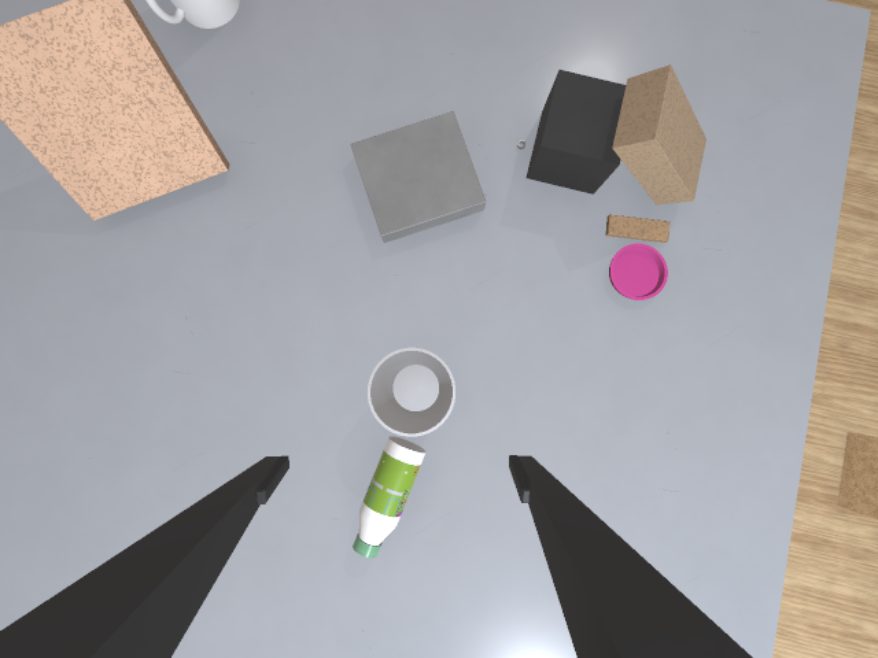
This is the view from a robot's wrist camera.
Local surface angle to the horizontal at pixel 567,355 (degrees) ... 0°
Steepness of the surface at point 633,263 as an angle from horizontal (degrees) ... 0°
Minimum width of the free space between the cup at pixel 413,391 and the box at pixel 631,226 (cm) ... 27cm
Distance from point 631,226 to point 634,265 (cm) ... 5cm
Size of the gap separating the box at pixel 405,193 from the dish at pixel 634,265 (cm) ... 17cm
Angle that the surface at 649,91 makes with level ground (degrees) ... 46°
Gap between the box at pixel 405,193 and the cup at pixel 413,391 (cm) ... 15cm
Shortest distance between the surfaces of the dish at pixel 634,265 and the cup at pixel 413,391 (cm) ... 24cm
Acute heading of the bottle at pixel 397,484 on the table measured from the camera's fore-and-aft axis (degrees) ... 20°
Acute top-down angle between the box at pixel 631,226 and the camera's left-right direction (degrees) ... 7°
